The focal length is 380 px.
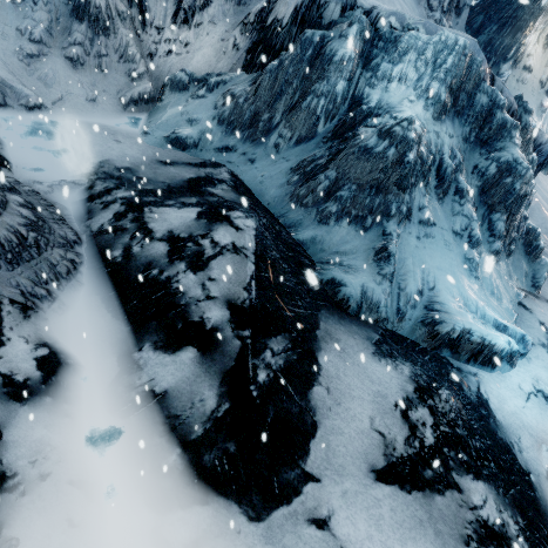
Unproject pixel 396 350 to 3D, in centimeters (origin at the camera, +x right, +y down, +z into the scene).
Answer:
(235, 145, 749)

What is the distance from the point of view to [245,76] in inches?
455

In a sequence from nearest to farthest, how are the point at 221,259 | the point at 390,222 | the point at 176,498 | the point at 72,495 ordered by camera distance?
the point at 72,495 < the point at 176,498 < the point at 221,259 < the point at 390,222

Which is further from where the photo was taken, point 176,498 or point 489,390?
point 489,390

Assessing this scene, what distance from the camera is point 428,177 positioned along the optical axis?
33.2ft

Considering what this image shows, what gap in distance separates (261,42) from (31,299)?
10.0m

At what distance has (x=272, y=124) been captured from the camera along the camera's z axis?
10.7m

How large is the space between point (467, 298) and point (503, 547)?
5.22 m

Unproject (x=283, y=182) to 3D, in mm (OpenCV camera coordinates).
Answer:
(238, -2521, 10125)

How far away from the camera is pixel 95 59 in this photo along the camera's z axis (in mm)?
10837

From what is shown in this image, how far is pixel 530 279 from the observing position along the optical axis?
40.1 ft

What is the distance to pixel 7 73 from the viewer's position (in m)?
9.31

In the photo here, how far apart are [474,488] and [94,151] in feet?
33.9

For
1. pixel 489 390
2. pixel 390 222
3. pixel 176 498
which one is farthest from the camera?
pixel 390 222

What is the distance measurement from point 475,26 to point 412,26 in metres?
12.5

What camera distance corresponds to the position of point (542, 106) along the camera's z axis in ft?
70.4

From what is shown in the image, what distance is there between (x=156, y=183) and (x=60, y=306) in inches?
149

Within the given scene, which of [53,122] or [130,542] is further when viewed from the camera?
[53,122]

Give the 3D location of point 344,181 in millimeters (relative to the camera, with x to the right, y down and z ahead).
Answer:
(1723, -2319, 9254)

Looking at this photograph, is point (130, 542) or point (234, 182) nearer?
point (130, 542)

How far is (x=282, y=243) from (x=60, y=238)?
421cm

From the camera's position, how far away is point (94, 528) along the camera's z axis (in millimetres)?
4367

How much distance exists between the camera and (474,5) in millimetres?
19858
